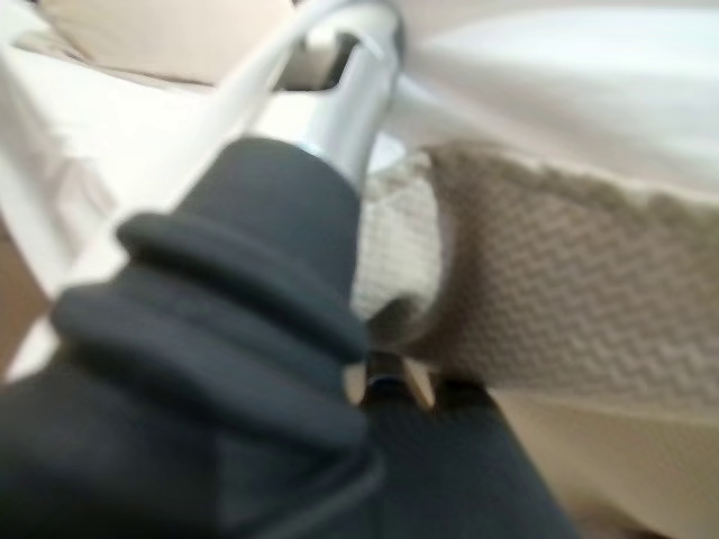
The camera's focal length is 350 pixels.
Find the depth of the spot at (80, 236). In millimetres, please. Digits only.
390
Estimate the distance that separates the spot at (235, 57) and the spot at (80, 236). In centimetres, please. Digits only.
53.3
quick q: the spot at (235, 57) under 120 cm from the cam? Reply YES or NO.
YES
